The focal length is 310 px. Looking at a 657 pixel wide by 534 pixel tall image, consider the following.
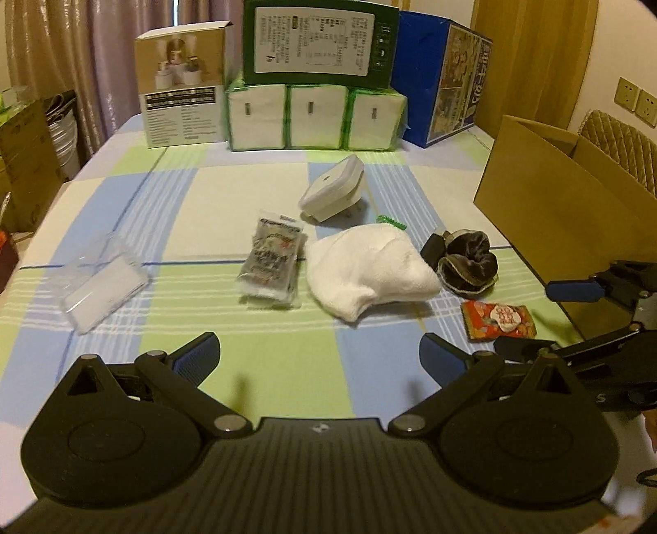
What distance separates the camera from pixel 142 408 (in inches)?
2.28

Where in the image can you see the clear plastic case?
(103, 288)

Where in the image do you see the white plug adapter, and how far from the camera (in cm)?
(333, 191), 26.9 cm

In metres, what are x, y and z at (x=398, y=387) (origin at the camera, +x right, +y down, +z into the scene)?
(0.053, 0.086, 0.191)

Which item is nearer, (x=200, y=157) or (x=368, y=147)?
(x=200, y=157)

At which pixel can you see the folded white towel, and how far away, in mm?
(366, 271), 218 mm

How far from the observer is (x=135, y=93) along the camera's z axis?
1.080 meters

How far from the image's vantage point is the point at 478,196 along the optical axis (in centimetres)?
35.2

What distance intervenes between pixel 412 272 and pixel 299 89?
291 millimetres

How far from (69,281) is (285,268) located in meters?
0.215

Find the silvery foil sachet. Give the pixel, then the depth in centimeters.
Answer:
(273, 259), 24.0 centimeters

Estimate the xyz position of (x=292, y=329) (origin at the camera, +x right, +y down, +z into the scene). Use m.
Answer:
(-0.020, 0.050, 0.220)

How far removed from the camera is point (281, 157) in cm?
40.1

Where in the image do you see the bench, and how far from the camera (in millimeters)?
(123,197), 317 millimeters

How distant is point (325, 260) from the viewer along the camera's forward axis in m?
0.243

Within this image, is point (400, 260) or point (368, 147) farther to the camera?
point (368, 147)

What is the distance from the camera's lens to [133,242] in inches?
10.53

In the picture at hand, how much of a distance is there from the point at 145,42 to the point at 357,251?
39.9cm

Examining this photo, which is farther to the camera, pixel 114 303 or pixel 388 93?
pixel 388 93

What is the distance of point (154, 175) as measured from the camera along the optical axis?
0.353 m

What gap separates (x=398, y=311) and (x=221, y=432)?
19.9 cm

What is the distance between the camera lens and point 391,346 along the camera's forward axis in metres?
0.215
